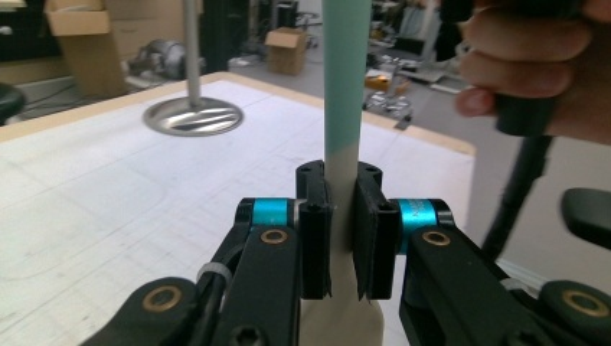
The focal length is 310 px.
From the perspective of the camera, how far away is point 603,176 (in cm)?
172.9

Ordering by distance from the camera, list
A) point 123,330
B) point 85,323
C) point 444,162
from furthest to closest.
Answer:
point 444,162
point 85,323
point 123,330

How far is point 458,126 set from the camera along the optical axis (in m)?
2.34

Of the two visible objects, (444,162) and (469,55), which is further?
(444,162)

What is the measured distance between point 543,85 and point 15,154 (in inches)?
18.96

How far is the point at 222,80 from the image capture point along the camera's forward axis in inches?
25.97

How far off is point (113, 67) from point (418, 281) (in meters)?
2.33

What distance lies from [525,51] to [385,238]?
11.9cm

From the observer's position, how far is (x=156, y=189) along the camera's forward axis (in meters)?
0.32

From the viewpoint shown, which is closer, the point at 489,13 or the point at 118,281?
the point at 489,13

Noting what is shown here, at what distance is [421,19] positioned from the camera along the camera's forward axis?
10.678 feet

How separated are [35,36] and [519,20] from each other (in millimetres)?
2602

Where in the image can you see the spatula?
(345,144)

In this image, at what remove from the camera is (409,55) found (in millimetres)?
2132

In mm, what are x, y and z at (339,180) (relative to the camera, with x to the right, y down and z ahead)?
(10, 3, 94)

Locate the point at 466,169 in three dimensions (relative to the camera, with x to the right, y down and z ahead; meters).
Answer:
(0.231, -0.003, 0.444)

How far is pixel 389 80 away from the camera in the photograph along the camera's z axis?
105.23 inches

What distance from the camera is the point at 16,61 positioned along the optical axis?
6.199ft
